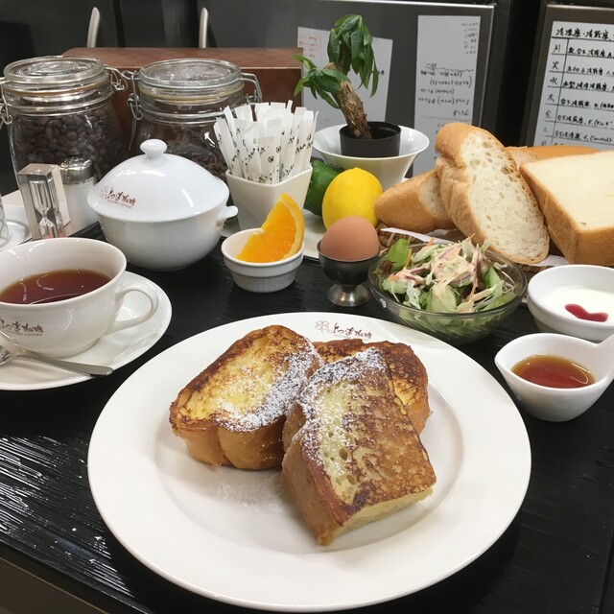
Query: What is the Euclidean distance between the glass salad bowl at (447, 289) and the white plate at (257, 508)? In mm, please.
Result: 250 mm
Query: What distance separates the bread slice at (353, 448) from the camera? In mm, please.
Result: 597 mm
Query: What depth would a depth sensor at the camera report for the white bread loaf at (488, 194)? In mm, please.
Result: 885 mm
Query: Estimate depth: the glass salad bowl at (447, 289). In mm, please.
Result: 762 mm
